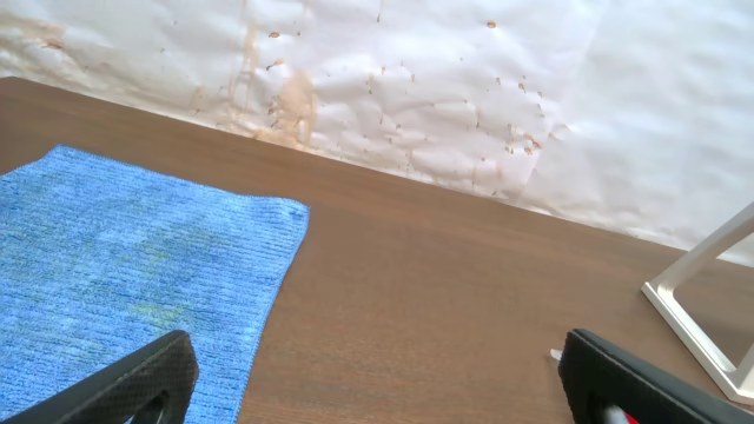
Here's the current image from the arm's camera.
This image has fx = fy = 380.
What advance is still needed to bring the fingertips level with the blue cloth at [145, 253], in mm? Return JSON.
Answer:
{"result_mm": 194}
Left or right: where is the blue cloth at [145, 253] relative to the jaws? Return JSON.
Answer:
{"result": "left"}
